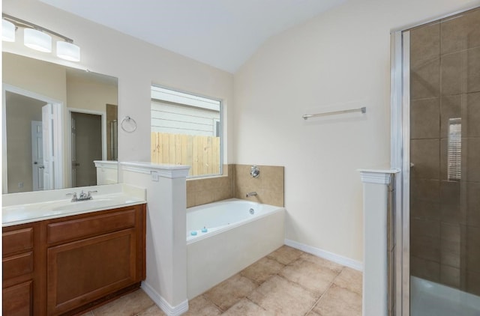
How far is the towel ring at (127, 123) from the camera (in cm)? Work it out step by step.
Endpoints: (128, 115), (128, 133)
Real span ≈ 17.6 cm
Span in pixels = 133 − 115 = 18 px
Focal length ≈ 250 px
Depth = focal length × real span / span in pixels = 250 × 17.6 / 18 = 244.4 cm
